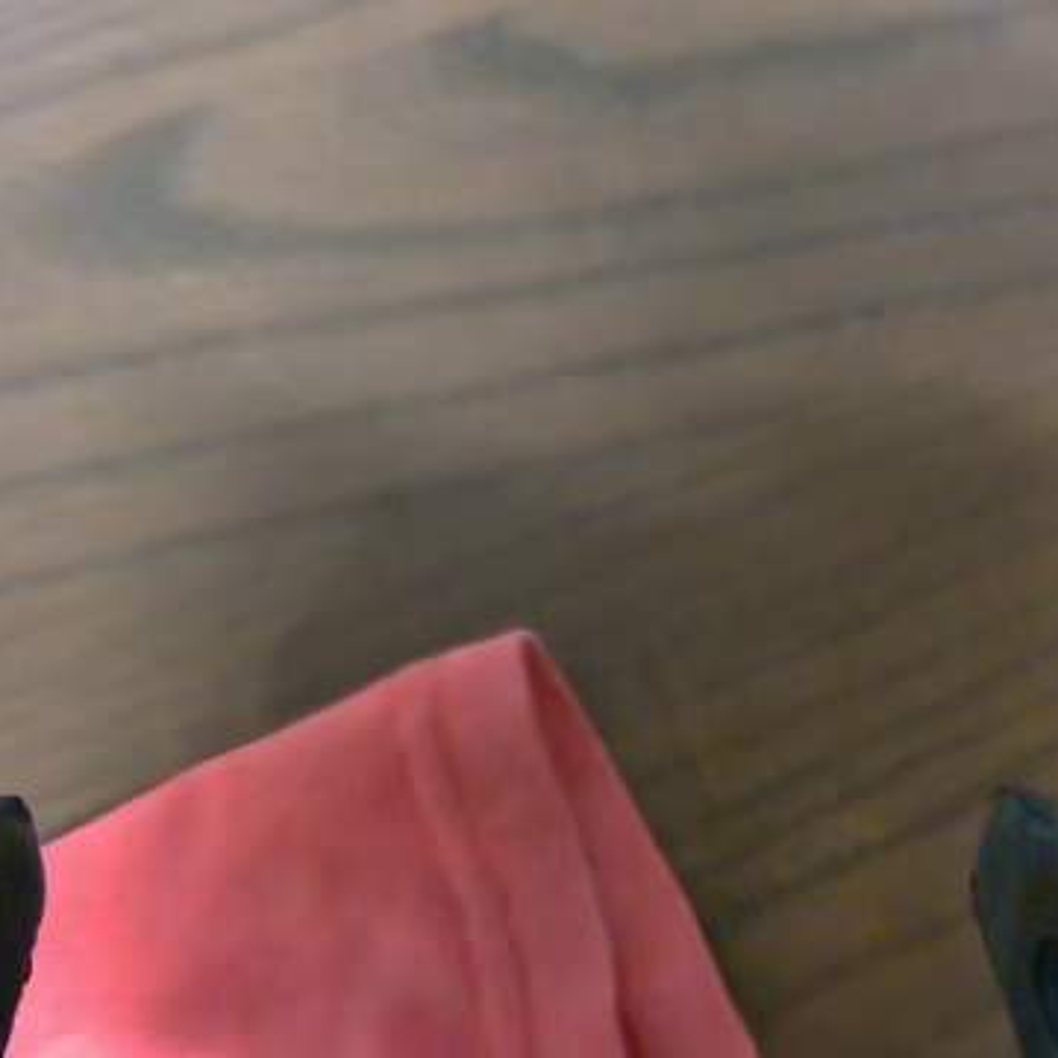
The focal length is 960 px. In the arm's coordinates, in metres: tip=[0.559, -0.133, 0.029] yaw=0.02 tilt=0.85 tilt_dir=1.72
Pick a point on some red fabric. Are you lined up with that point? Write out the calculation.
Red fabric: at (380, 891)
Going straight down, the gripper lands at: (537, 891)
Offset right in the image ≈ -0.021 m
Offset up in the image ≈ -0.001 m
Image right, in the arm's axes = (cos(yaw), sin(yaw)) = (cos(0.02), sin(0.02)) = (1.000, 0.020)
Image up, in the arm's axes = (-sin(yaw), cos(yaw)) = (-0.020, 1.000)
Move = offset right × image right + offset up × image up = -0.021 × (1.000, 0.020) + (-0.001) × (-0.020, 1.000) = (-0.021, -0.001) m
Target = tip + move = (0.559, -0.133) + (-0.021, -0.001) = (0.538, -0.134) m
Distance to move = √((-0.021)² + (-0.001)²) = 0.021 m
Lined up (within 0.02 m)? 0.021 ≥ 0.02, so no
